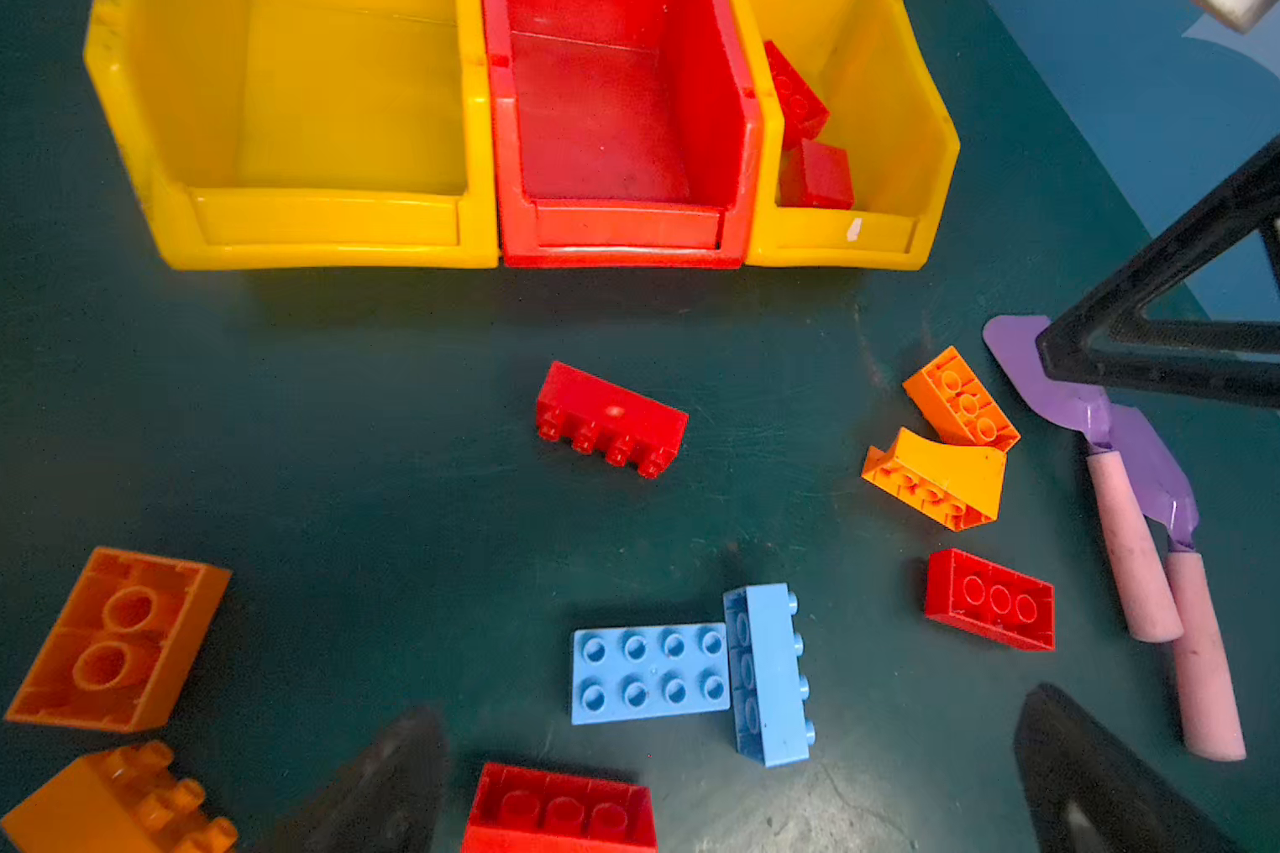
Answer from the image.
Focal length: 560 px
Question: the red brick, width
Answer: 3.1 cm.

Question: How long do you think the red brick is?
Answer: 6.3 cm.

Question: Camera distance of the red brick?
Answer: 24.4 cm.

